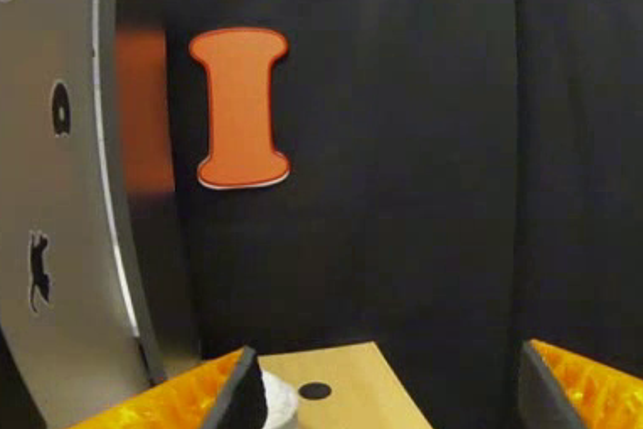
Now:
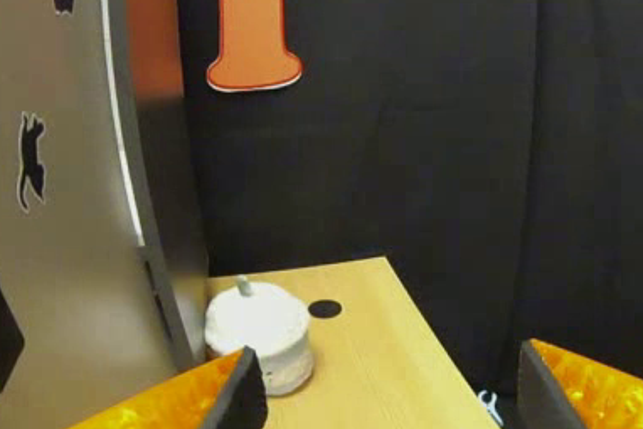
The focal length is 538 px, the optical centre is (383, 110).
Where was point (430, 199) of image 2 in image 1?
[417, 287]
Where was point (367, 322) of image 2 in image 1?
[356, 402]
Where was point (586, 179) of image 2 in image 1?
[570, 263]
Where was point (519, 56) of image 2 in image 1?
[501, 146]
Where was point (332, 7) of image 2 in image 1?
[318, 106]
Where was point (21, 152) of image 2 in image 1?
[30, 265]
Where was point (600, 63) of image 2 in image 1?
[579, 150]
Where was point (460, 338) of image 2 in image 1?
[448, 416]
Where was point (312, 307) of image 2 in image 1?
[302, 389]
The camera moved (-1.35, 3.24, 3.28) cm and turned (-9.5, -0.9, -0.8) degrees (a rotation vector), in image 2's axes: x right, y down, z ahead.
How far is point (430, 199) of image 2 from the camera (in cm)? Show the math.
In image 1: (417, 287)
Lens distortion: too large to triangulate
Estimated depth ~ 114.3 cm
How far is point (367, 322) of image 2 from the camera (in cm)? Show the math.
In image 1: (356, 402)
Lens distortion: too large to triangulate
Estimated depth ~ 85.4 cm
